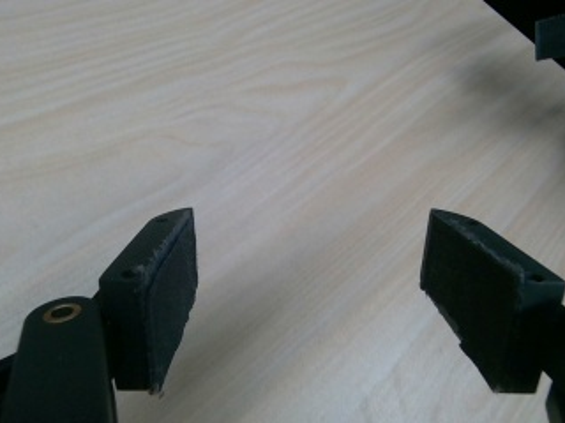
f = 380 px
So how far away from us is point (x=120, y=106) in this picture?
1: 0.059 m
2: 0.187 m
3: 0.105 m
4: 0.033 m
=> 2
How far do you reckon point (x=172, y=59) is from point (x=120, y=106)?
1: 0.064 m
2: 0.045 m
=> 2
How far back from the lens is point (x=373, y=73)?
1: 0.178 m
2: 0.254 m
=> 2
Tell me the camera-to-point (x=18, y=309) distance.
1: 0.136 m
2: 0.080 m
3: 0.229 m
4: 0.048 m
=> 1
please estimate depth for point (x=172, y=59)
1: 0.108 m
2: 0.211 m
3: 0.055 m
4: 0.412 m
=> 2
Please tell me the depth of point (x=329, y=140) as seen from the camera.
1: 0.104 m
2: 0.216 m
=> 2
